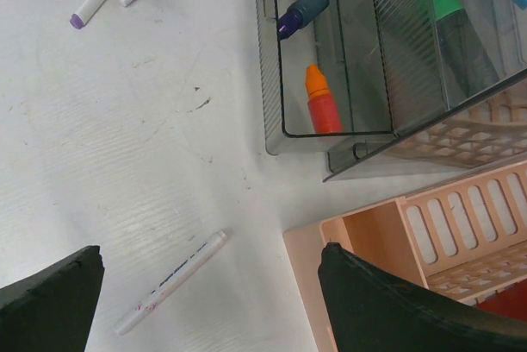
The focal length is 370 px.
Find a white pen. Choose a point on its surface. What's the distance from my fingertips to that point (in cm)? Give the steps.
Where the fingertips would meet: pixel (210, 255), depth ≈ 14.9 cm
White pen: pixel (194, 262), depth ≈ 32.7 cm
Forward = object depth - fingertip depth = 32.7 - 14.9 = 17.8 cm
Right of the fingertips ≈ -1.6 cm
Down from the fingertips ≈ 2.8 cm
Total distance = √(forward² + right² + down²) = √(17.8² + (-1.6)² + 2.8²) = 18.1 cm
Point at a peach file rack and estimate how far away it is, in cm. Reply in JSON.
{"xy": [468, 235], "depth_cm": 36.4}
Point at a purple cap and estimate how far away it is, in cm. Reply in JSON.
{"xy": [77, 23], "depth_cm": 34.8}
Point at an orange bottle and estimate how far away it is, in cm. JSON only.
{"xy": [324, 108], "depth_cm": 28.4}
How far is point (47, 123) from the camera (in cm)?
33.3
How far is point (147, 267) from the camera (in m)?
0.326
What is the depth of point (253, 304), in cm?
33.2
